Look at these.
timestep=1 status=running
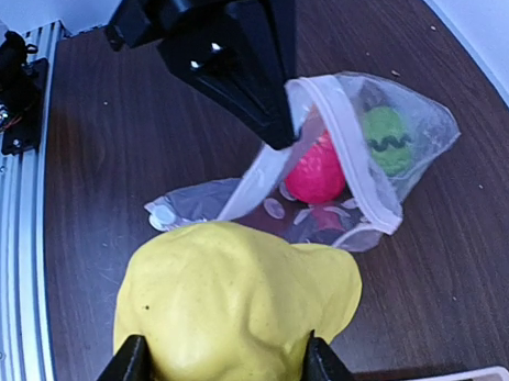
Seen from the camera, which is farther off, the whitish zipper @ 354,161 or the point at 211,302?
whitish zipper @ 354,161

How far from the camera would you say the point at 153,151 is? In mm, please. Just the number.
477

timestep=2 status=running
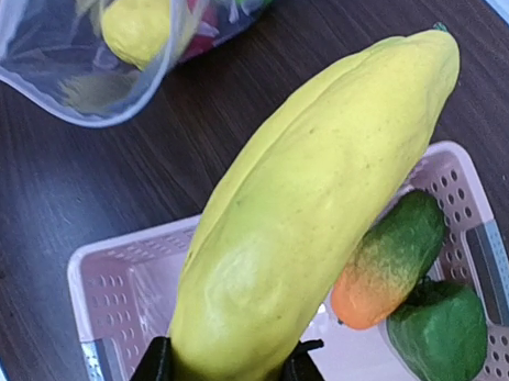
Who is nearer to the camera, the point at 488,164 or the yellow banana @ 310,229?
yellow banana @ 310,229

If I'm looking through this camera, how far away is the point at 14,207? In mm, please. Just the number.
328

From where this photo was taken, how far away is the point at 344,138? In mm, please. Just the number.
77

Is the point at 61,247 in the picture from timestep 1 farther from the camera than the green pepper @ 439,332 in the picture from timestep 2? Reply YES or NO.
YES.

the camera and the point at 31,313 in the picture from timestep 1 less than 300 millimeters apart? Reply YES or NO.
NO.

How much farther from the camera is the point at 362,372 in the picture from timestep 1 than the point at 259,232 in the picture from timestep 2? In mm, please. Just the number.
275

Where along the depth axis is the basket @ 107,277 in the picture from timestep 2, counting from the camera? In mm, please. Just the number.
259

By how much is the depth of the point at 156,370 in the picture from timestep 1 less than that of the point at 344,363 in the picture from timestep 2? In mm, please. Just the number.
203

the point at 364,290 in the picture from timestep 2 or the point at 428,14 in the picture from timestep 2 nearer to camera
point at 364,290 in the picture from timestep 2

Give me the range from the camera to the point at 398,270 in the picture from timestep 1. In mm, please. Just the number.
394

